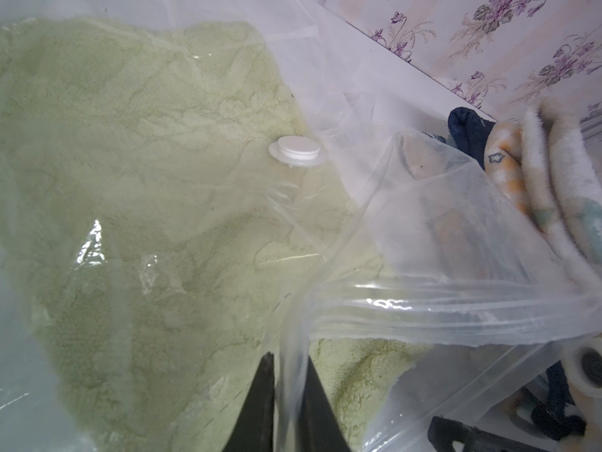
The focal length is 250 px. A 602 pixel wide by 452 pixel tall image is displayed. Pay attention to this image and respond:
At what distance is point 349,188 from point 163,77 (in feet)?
0.650

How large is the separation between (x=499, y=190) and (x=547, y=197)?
4.2 centimetres

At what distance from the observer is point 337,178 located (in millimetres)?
269

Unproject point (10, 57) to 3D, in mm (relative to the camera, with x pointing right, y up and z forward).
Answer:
(-201, 109, 162)

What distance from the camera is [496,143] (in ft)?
0.913

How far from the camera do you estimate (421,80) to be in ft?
1.643

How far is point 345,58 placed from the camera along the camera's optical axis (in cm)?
37.9

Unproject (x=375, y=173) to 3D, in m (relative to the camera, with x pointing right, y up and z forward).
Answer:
(0.085, 0.057, 0.297)

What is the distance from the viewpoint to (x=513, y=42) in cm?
49.5

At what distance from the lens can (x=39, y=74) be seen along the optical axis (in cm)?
16.8

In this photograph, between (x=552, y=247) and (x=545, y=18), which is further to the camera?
(x=545, y=18)

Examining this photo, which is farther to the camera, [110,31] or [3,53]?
[110,31]

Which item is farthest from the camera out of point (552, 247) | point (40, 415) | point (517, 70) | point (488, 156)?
point (517, 70)

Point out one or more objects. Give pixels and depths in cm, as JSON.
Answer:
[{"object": "round white valve cap", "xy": [297, 150], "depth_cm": 23.7}]

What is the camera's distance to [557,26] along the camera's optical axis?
1.556 feet

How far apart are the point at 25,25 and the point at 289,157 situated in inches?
8.52

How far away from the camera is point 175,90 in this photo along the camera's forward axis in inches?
8.38

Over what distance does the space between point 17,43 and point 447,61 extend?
636mm
